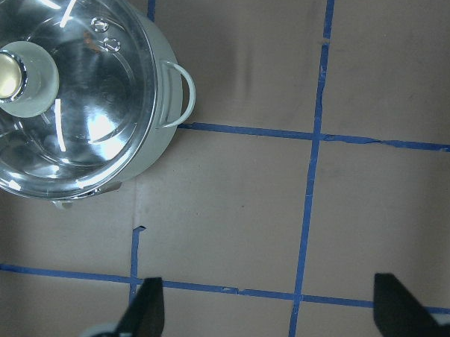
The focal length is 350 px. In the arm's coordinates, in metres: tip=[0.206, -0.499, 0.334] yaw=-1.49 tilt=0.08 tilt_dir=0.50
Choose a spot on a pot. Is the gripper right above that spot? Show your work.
Pot: at (92, 72)
Where the gripper would land: (257, 188)
Error right in the picture ≈ -0.209 m
Error up in the picture ≈ 0.161 m
Picture right, in the arm's axes = (cos(yaw), sin(yaw)) = (cos(-1.49), sin(-1.49)) = (0.081, -0.997)
Picture up, in the arm's axes = (-sin(yaw), cos(yaw)) = (0.997, 0.081)
Move = error right × picture right + error up × picture up = -0.209 × (0.081, -0.997) + 0.161 × (0.997, 0.081) = (0.144, 0.221) m
Goal = tip + move = (0.206, -0.499) + (0.144, 0.221) = (0.350, -0.278) m
Length of the move = √(0.144² + 0.221²) = 0.264 m
Lined up (within 0.02 m)? 0.264 ≥ 0.02, so no
